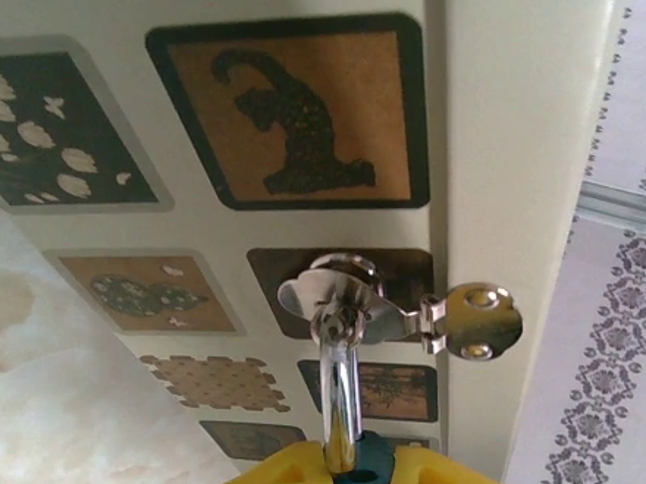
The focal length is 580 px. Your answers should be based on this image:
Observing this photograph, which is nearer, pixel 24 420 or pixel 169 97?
pixel 169 97

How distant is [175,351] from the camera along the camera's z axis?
11.9cm

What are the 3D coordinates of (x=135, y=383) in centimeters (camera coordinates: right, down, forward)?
(-7.3, 5.5, 22.6)

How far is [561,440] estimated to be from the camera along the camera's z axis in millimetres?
684

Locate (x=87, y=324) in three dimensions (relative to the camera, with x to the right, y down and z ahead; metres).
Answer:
(-0.079, 0.028, 0.196)

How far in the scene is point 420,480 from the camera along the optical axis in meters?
0.079

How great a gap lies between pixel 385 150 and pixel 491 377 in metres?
0.058

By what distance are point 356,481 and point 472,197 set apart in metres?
0.042

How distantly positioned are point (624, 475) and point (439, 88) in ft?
2.438

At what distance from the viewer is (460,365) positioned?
10.3cm

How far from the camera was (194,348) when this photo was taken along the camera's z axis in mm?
117

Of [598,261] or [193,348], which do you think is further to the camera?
[598,261]

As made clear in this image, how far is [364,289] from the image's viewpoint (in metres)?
0.085

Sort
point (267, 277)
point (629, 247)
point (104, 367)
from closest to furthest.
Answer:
point (267, 277) → point (104, 367) → point (629, 247)

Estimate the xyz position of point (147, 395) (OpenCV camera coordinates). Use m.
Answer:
(-0.071, 0.062, 0.235)

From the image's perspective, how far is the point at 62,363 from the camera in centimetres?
19.1

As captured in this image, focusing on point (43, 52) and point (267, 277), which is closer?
point (43, 52)

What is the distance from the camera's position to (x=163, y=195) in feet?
0.263

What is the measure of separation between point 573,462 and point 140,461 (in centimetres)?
59.8

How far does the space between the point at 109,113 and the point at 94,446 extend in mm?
182

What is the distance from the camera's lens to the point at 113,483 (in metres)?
0.232

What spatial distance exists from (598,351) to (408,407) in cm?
69.4

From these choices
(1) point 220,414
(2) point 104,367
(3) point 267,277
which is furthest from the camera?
(2) point 104,367
